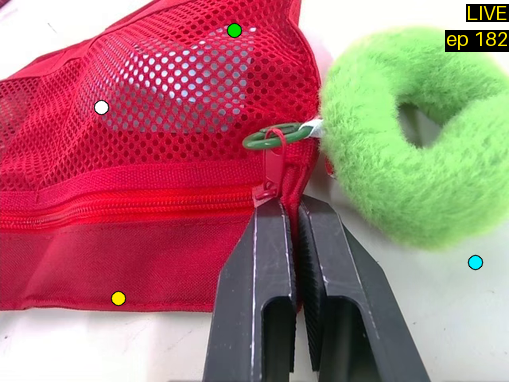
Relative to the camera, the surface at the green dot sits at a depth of 12.4cm.
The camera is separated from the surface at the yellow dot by 10.6cm.
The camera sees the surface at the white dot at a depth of 13.1cm.
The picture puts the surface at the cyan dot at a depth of 8.2cm.
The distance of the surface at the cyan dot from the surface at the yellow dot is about 11.0cm.
